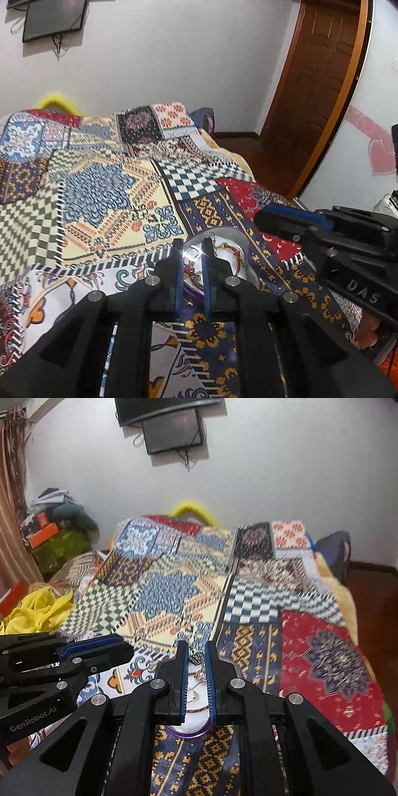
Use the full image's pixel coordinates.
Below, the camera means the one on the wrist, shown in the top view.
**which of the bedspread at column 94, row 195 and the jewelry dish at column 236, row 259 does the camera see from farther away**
Looks like the bedspread.

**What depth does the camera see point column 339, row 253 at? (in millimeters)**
About 73mm.

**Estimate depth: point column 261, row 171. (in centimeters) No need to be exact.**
Roughly 169cm.

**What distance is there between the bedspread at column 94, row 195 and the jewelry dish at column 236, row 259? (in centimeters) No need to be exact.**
Just about 22cm.

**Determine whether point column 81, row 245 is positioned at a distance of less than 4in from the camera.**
no

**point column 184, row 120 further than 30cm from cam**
yes

